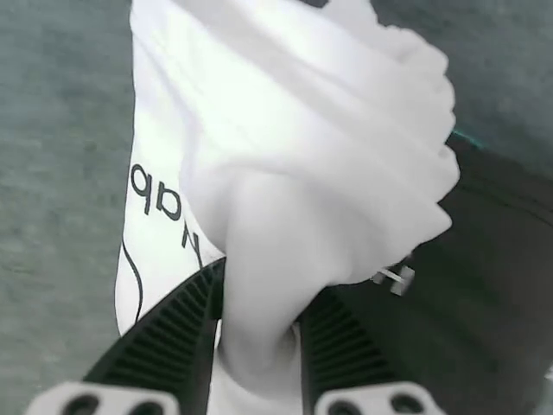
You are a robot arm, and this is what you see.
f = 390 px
Looking through the camera, point <41, 208> is about 9.4 inches away.
The dark shirt located at <484, 286> appears at a camera distance of 7.8 inches.
The actual distance between the dark shirt located at <484, 286> and point <41, 208> is close to 10.0 inches.
Between point <83, 365> and point <494, 233>, the one that comes first in depth is point <494, 233>.
The vector from point <494, 233> to point <113, 52> has a length of 9.0 inches.
Judging by eye, point <497, 136> is 9.5 inches from the camera.
The estimated depth of point <524, 217> from the camera is 7.5 inches.
Looking through the camera, point <93, 204> is about 9.4 inches away.
